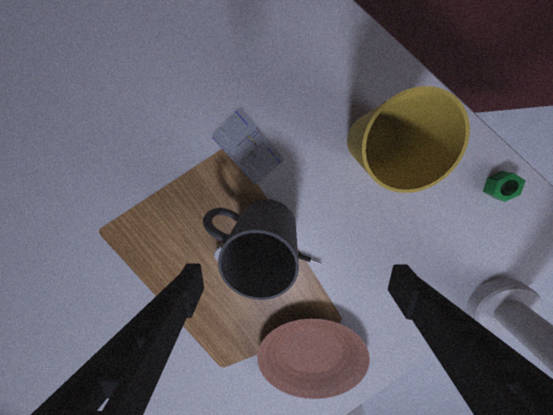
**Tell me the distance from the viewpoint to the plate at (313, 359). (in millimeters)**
406 mm.

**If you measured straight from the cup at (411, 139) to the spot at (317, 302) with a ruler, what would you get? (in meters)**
0.276 m.

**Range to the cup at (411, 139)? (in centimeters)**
24.2 cm.

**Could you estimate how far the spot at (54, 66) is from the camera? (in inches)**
10.7 in.

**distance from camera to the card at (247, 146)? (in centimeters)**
29.1 cm.

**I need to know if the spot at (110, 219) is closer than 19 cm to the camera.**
No.

